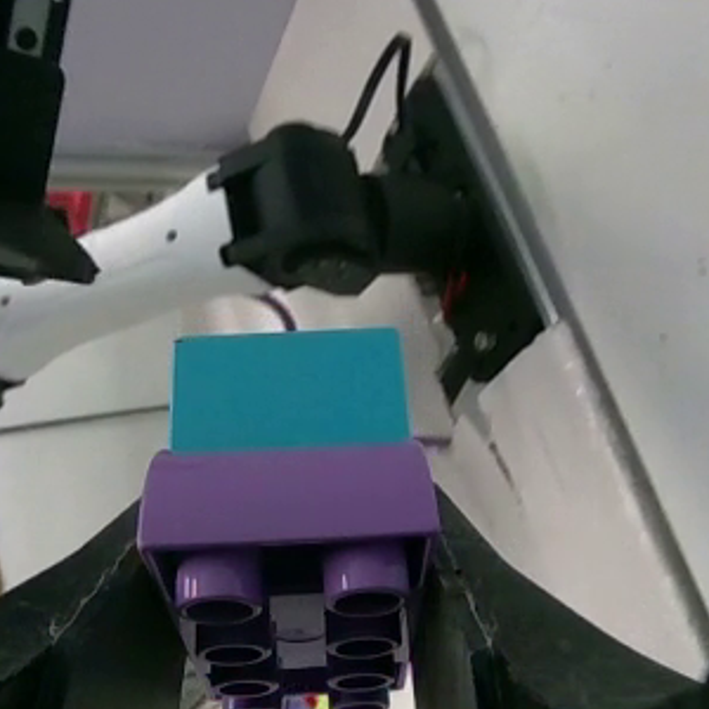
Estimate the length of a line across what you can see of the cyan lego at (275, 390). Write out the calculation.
Physical size ~ 3.2 cm
Edge pixels: (171, 395), (405, 384)
Size in the image = sqrt((405 - 171)**2 + (395 - 384)**2) = 234 px
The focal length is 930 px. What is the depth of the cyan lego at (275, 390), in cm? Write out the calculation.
Distance = focal length * physical size / size in the image = 930 * 3.2 / 234 = 12.7 cm
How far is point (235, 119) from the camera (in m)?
0.888
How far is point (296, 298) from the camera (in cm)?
83.3
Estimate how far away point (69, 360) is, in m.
2.621
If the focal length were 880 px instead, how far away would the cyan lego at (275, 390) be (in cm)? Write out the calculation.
Distance = focal length * physical size / size in the image = 880 * 3.2 / 234 = 12.0 cm
